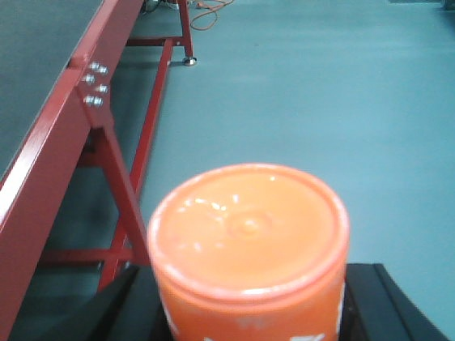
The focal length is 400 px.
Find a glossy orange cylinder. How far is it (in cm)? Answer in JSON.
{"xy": [249, 244], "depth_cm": 9.8}
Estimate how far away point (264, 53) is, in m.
2.247
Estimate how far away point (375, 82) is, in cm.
206.4
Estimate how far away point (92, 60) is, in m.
0.789
